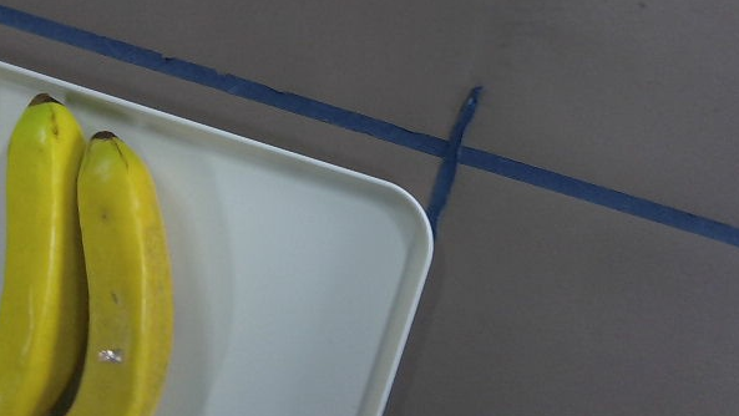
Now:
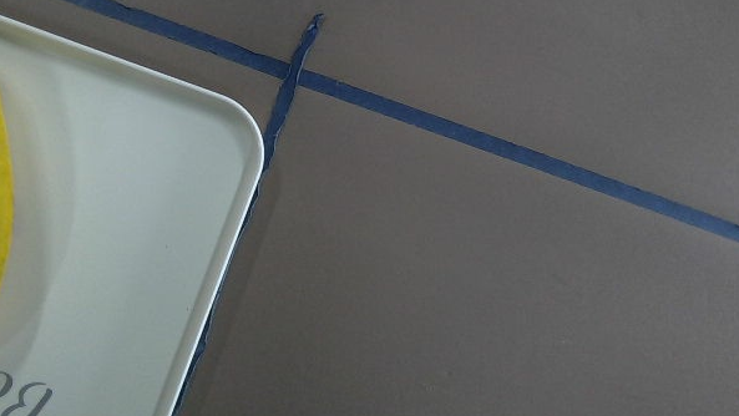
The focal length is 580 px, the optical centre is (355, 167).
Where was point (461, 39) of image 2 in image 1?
[630, 104]
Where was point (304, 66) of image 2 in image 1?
[464, 143]
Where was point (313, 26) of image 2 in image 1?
[472, 100]
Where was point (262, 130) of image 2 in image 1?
[427, 214]
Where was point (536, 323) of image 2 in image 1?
[729, 410]
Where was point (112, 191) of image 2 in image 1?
[273, 285]
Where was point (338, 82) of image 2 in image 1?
[501, 158]
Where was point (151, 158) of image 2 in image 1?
[311, 249]
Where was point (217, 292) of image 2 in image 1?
[391, 388]
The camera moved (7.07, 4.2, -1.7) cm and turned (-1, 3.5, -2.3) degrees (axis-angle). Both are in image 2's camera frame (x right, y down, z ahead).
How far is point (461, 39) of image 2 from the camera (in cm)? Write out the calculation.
Same point in image 1: (630, 104)
Lens distortion: small
Without the rotation = (630, 104) rotated by (1, -3.5, 2.3) degrees = (591, 106)
Shift in x = 591 − 461 = 130 px
Pixels from centre = 591 − 355 = 236 px
Depth = (focal length × move right − pixels from centre × move ahead) / shift = (580 × 7.07 − 236 × (-1.7)) / 130 = (4100.6 − (-401.2)) / 130 = 4501.8 / 130 = 34.6 cm
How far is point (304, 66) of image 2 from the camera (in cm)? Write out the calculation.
Same point in image 1: (464, 143)
Lens distortion: small
Without the rotation = (464, 143) rotated by (1, -3.5, 2.3) degrees = (429, 137)
Shift in x = 429 − 304 = 125 px
Pixels from centre = 429 − 355 = 74 px
Depth = (focal length × move right − pixels from centre × move ahead) / shift = (580 × 7.07 − 74 × (-1.7)) / 125 = (4100.6 − (-125.8)) / 125 = 4226.4 / 125 = 33.8 cm
